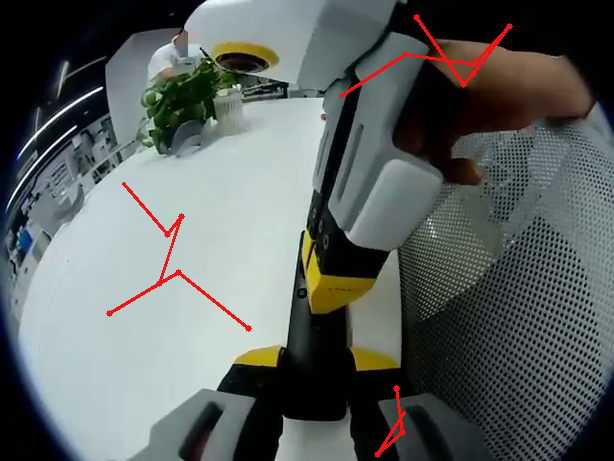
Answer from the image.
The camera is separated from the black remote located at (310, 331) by 4.2 inches.
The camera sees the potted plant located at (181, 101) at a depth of 14.5 inches.
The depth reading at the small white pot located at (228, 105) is 16.5 inches.
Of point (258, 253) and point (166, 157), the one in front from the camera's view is point (258, 253).
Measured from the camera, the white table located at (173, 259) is 7.0 inches away.
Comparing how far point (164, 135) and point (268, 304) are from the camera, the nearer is point (268, 304).
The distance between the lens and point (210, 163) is 13.6 inches.
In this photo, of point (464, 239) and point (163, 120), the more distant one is point (163, 120).
